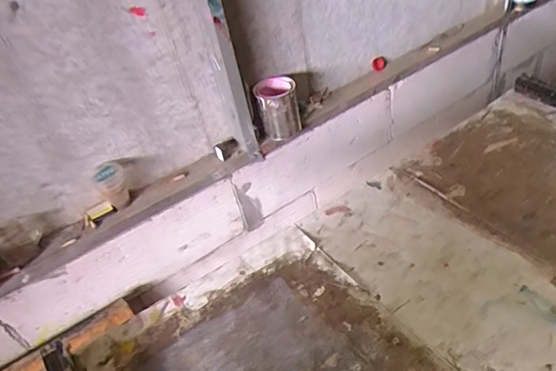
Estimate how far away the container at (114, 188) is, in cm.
102.9
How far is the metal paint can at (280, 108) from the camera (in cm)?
120.4
